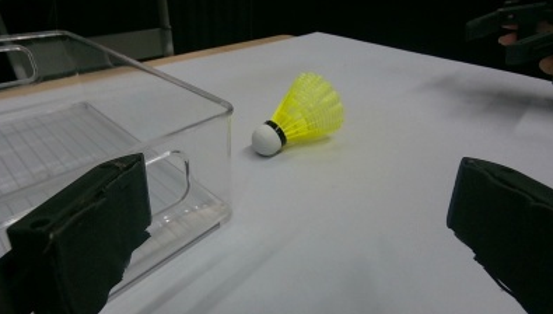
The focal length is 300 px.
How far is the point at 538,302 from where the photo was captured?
0.220ft

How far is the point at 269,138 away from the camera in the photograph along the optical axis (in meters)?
0.259

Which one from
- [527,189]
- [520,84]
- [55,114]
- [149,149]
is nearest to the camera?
[527,189]

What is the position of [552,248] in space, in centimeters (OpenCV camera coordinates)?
(5.7, 1.9, 6.3)

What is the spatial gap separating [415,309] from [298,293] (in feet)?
0.203

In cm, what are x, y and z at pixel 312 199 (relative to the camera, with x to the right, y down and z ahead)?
(2.7, 3.2, 22.6)

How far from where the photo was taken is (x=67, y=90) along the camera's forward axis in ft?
1.092

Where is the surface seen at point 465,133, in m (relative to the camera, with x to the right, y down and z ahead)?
(0.205, -0.025, 0.333)

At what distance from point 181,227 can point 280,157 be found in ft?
0.382

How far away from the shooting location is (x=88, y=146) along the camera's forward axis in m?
0.260

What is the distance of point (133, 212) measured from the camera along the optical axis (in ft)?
0.268

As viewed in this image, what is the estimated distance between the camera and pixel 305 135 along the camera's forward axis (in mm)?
277

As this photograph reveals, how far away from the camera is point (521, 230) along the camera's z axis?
70 mm

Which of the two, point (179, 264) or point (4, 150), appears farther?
point (4, 150)

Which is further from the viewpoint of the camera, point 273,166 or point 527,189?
point 273,166

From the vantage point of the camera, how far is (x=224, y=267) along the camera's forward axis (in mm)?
173

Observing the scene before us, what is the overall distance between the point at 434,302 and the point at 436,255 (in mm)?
34

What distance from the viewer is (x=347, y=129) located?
0.322 meters

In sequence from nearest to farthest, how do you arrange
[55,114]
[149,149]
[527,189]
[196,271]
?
1. [527,189]
2. [149,149]
3. [196,271]
4. [55,114]

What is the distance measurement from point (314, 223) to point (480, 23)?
377 millimetres

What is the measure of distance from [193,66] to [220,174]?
1.085 feet

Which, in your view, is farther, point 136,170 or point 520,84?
point 520,84

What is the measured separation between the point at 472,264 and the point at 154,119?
0.793ft
